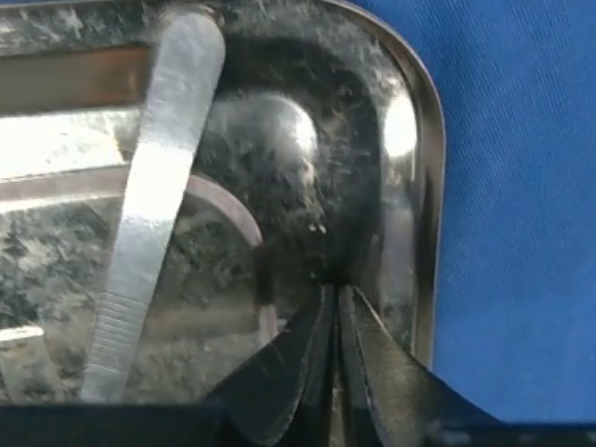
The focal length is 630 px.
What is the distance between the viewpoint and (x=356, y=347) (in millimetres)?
101

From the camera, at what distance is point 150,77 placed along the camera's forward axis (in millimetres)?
112

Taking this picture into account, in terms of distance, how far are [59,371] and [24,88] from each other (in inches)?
2.57

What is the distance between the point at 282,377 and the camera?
8.9 centimetres

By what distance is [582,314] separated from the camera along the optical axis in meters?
0.156

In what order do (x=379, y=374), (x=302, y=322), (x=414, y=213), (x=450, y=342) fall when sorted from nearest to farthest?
(x=379, y=374) → (x=302, y=322) → (x=414, y=213) → (x=450, y=342)

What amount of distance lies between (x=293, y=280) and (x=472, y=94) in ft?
0.181

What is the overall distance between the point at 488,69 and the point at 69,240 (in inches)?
3.50

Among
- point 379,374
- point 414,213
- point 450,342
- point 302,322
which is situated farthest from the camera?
point 450,342

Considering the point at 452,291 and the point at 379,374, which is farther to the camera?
the point at 452,291

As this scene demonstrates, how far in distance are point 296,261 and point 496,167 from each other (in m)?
0.047

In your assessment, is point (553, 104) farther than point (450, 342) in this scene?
No

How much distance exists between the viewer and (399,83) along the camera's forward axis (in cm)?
11.9

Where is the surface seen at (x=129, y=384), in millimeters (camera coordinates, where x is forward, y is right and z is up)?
(148, -39, -37)

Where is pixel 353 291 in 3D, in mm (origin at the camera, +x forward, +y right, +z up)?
(132, 12, -14)

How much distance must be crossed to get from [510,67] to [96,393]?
116 mm

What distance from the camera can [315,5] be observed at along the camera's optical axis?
0.360 feet

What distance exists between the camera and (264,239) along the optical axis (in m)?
0.133

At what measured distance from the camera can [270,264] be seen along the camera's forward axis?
0.449 ft

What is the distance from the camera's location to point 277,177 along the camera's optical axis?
0.413 feet

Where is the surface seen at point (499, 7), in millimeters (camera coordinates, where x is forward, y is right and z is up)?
(114, 38, 40)

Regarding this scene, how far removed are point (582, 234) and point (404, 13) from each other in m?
0.070

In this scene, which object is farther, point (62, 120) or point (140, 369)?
point (140, 369)
